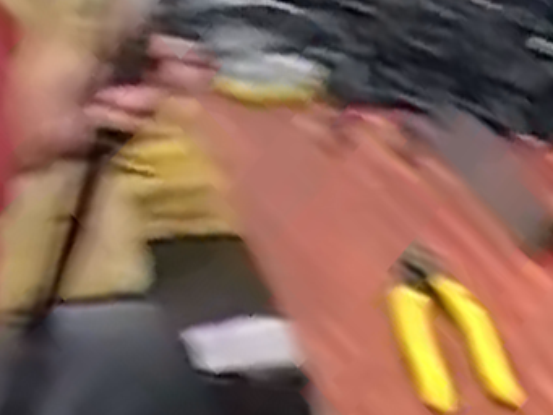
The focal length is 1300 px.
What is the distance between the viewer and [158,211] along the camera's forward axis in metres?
2.175

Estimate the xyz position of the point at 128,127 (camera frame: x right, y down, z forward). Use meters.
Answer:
(-0.104, -0.056, 0.919)

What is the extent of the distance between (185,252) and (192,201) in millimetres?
110

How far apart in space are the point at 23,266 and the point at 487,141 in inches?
14.44

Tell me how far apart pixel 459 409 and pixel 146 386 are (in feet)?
1.746

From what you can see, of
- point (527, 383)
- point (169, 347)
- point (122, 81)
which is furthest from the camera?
point (169, 347)

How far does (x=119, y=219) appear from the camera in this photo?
85.36 inches

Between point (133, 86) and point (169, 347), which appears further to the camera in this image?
point (169, 347)

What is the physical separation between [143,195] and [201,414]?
91.9 centimetres

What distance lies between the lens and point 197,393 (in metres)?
1.277

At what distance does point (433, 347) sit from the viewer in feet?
2.477

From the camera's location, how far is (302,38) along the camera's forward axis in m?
1.179

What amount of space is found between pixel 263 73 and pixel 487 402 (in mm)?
479

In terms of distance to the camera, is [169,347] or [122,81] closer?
[122,81]

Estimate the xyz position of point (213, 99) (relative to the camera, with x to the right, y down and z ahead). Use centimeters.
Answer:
(-5.1, -8.8, 106.1)

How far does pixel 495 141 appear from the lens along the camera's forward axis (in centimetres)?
100.6

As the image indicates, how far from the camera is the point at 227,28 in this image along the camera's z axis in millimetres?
1266

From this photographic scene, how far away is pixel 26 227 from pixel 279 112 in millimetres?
251

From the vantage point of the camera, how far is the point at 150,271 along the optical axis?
224.7 centimetres

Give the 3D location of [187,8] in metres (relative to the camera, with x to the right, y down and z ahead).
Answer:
(-0.085, -0.190, 1.247)

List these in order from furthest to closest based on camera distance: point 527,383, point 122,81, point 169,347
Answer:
point 169,347 > point 122,81 > point 527,383

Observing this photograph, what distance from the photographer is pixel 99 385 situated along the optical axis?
3.654 ft
